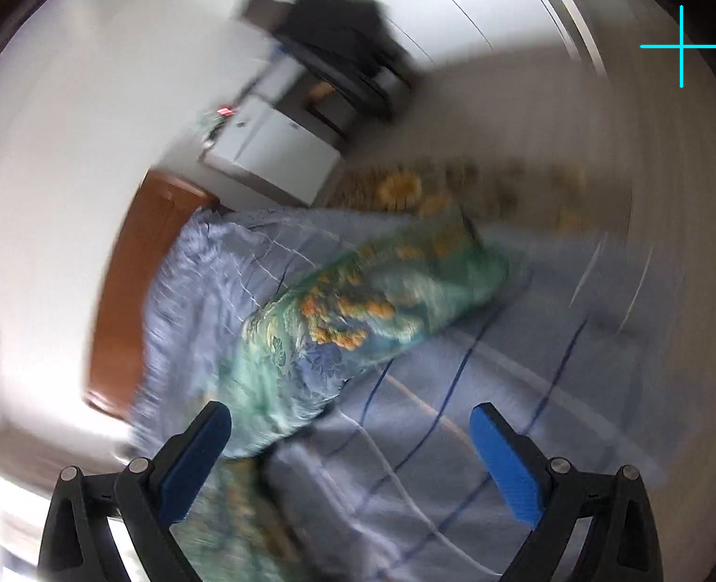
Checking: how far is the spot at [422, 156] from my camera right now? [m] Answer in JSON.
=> {"value_m": 1.20}
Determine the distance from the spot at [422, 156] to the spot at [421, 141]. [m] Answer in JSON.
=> {"value_m": 0.12}
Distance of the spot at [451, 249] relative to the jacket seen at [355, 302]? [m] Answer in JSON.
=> {"value_m": 0.07}
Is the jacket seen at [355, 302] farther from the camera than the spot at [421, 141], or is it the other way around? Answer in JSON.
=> {"value": "spot at [421, 141]"}
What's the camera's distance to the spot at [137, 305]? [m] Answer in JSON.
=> {"value_m": 1.51}
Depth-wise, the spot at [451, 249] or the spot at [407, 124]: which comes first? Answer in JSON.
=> {"value": "spot at [451, 249]"}
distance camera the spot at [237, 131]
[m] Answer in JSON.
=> {"value_m": 1.33}
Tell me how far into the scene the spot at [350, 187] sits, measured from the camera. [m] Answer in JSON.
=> {"value_m": 1.58}
